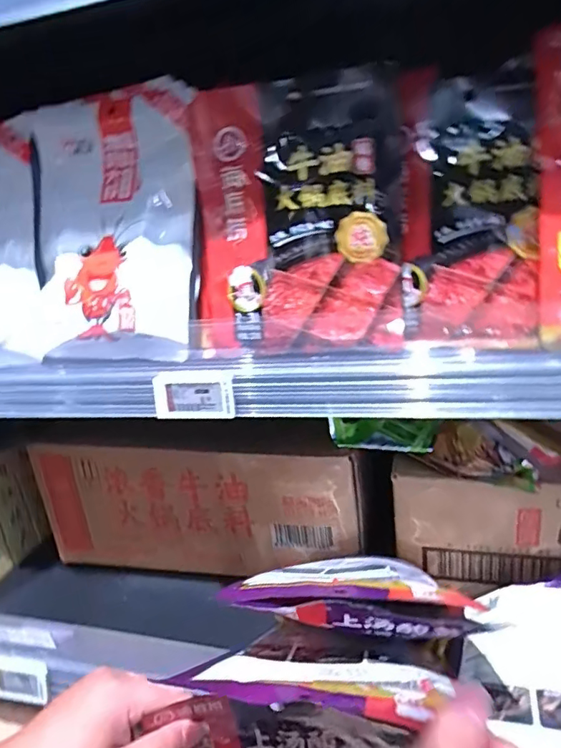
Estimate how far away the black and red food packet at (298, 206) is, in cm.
40.1
